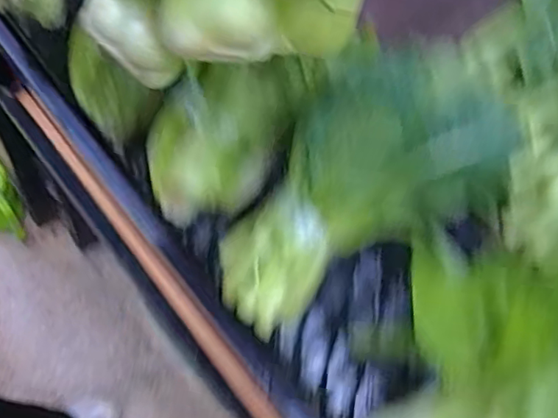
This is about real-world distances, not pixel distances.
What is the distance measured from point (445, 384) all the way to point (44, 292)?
4.086 ft

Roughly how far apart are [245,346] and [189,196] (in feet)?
0.98

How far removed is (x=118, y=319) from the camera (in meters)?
1.37

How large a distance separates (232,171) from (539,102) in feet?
0.89

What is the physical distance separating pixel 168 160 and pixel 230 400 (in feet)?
3.02

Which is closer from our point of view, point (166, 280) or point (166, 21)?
point (166, 21)

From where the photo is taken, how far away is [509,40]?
537 mm

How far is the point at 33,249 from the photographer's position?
4.658 feet

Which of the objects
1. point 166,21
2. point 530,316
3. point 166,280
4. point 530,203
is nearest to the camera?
point 166,21

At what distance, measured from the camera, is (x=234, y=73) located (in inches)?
18.62

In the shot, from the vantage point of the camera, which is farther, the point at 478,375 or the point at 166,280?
the point at 166,280

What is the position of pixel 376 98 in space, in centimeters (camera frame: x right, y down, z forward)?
(7.3, -8.1, 45.1)

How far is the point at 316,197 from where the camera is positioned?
45.7cm

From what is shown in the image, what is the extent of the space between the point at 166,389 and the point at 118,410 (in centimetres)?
12.1

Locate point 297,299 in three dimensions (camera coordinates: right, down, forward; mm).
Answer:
(14, 77, 462)

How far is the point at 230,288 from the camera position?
1.503 ft

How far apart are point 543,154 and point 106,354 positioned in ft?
3.67

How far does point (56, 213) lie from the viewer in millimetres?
1422

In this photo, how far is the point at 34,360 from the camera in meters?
1.27

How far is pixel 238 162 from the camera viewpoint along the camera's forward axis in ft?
1.63

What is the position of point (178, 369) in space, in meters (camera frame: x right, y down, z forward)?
(-0.247, 0.392, 1.314)

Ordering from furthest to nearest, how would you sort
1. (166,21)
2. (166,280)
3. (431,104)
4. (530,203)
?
1. (166,280)
2. (530,203)
3. (431,104)
4. (166,21)
